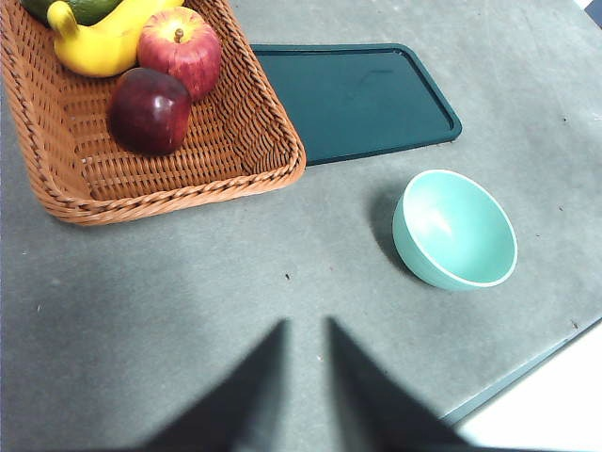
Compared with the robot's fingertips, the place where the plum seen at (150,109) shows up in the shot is higher.
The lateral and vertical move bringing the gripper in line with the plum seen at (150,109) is 0.118 meters left and 0.041 meters up.
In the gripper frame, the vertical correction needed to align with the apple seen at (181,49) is 0.084 meters up.
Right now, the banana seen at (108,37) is 0.326 meters from the gripper tips.
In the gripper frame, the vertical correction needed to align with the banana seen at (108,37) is 0.093 meters up.
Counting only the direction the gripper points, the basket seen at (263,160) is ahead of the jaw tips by 0.264 meters.
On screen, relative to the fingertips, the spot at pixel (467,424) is lower.
